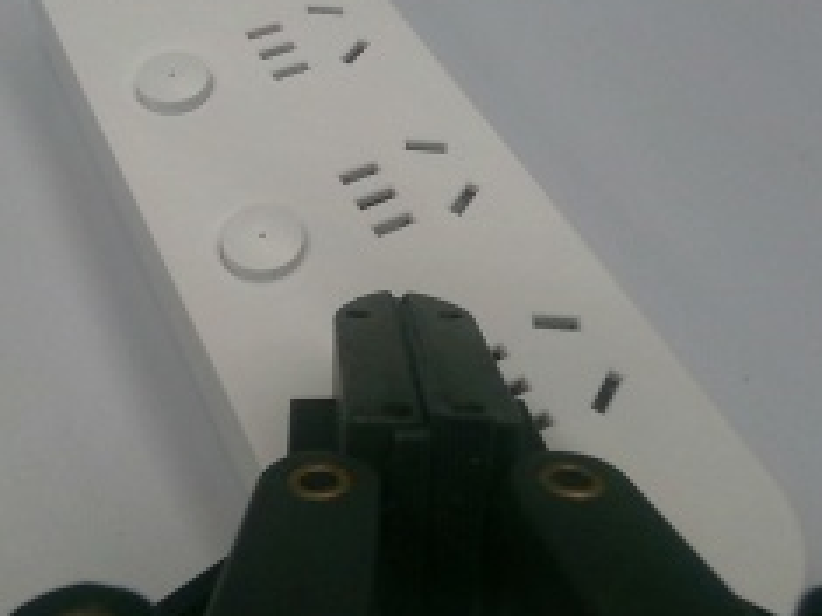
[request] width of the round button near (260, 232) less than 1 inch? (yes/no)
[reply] Yes.
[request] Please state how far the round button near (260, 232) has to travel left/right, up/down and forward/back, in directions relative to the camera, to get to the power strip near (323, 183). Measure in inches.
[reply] right 0.4, up 0.4, forward 0.3
